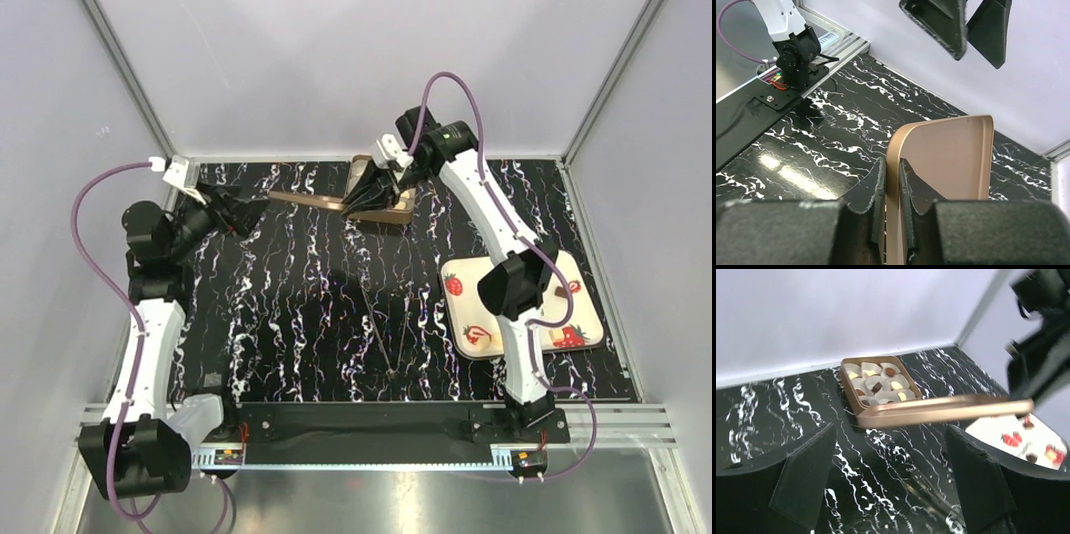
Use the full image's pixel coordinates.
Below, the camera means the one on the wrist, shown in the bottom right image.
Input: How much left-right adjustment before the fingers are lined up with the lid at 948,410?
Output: Right: 5.4 centimeters
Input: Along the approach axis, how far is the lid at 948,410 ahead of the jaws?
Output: 4.9 centimeters
